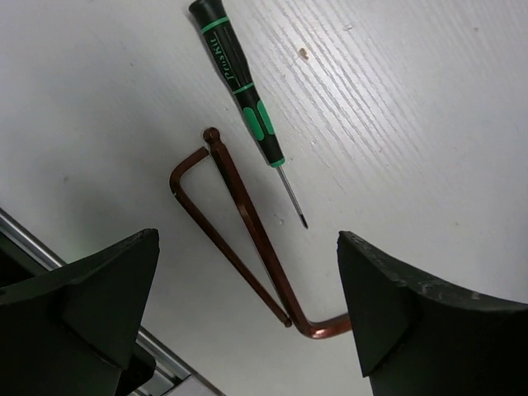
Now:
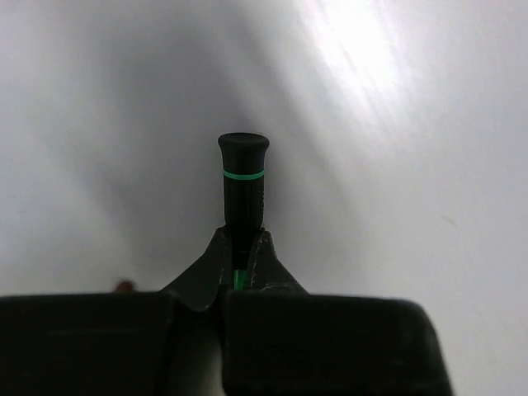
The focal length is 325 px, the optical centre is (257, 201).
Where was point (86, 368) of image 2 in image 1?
on the gripper
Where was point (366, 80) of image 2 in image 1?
out of view
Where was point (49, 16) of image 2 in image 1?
out of view
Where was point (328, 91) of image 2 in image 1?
out of view
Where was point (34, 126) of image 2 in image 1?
out of view
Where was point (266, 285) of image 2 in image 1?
on the gripper
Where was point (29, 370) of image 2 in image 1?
on the gripper
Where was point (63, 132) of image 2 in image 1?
out of view
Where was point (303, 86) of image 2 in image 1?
out of view
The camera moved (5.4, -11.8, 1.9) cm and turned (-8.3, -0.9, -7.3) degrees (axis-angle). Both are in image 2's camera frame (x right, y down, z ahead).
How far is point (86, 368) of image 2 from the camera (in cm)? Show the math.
Match in image 1: it moves with the camera, so can't triangulate
Depth by eye: about 2.9 cm
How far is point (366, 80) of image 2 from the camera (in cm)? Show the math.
Match in image 1: out of view, so can't triangulate
Depth by eye: about 12.3 cm
